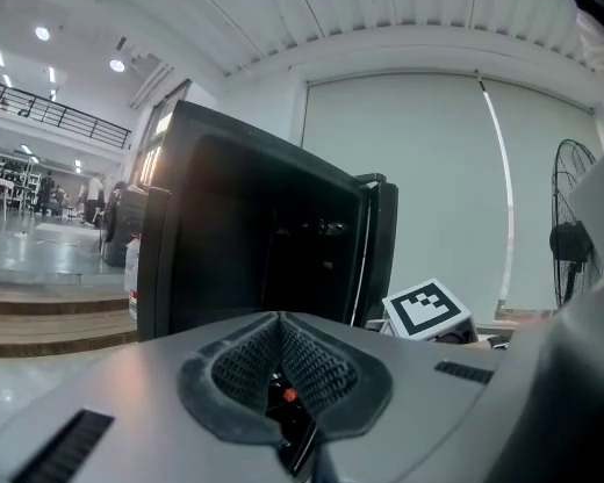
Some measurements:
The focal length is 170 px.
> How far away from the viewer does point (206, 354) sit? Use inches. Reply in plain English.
Point (206, 354) appears at a camera distance of 2.4 in.
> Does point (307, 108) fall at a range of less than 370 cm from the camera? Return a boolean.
True
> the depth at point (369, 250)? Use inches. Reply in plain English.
The camera sees point (369, 250) at a depth of 13.8 in.
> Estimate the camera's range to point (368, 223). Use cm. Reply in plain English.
In this image, the depth of point (368, 223) is roughly 36.0 cm.
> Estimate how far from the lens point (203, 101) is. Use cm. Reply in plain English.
The range from the camera to point (203, 101) is 203.8 cm.
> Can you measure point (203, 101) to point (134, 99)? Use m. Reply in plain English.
A string stretched from point (203, 101) to point (134, 99) would measure 4.666 m.
